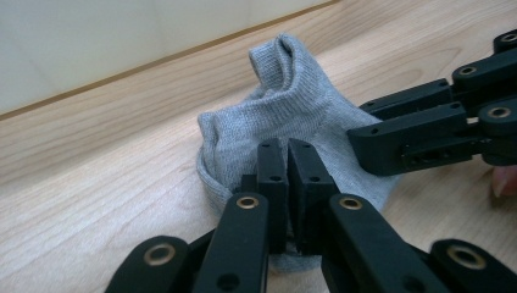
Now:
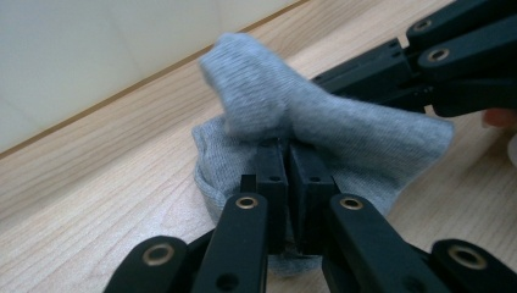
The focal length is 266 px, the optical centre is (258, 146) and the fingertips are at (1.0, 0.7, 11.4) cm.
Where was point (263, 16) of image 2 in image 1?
[290, 12]
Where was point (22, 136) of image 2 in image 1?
[36, 97]
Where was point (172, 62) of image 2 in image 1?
[196, 44]
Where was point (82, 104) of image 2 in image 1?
[102, 73]
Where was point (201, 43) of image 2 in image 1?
[228, 30]
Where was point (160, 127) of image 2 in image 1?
[180, 108]
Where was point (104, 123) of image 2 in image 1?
[122, 96]
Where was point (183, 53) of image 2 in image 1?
[209, 36]
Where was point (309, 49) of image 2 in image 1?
[330, 52]
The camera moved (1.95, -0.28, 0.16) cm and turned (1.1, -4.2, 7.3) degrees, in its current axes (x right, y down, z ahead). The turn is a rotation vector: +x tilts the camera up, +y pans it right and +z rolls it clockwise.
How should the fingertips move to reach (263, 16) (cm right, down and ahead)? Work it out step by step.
In image 1: (290, 12)
Lens distortion: small
Corrected for the turn = (290, 12) rotated by (-1.1, 4.2, -7.3) degrees = (292, 13)
Parallax in x = 292 - 263 = 29 px
Pixels from centre = 292 - 258 = 34 px
Depth = (focal length · move right - pixels from centre · move ahead) / parallax = (266 · 1.95 - 34 · 0.16) / 29 = (518.7 - 5.44) / 29 = 513.26 / 29 = 17.7 cm
Right of the camera = (x - centre x) · depth / focal length = (263 - 258) · 17.7 / 266 = 0.3 cm
Down from the camera = (y - centre y) · depth / focal length = (16 - 146) · 17.7 / 266 = -8.7 cm
Offset = (right, down, depth) - fingertips = (0.3, -8.7, 17.7) - (1.0, 0.7, 11.4) = (-0.7, -9.4, 6.3) cm
Between the fingers? no
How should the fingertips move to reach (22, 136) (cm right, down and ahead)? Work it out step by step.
In image 1: (36, 97)
Lens distortion: small
Corrected for the turn = (36, 97) rotated by (-1.1, 4.2, -7.3) degrees = (64, 131)
Parallax in x = 64 - 22 = 42 px
Pixels from centre = 64 - 258 = -194 px
Depth = (focal length · move right - pixels from centre · move ahead) / parallax = (266 · 1.95 - (-194) · 0.16) / 42 = (518.7 - (-31.04)) / 42 = 549.74 / 42 = 13.1 cm
Right of the camera ≈ -11.8 cm
Down from the camera ≈ -0.5 cm
Offset = (right, down, depth) - fingertips = (-11.8, -0.5, 13.1) - (1.0, 0.7, 11.4) = (-12.8, -1.2, 1.7) cm
Between the fingers? no
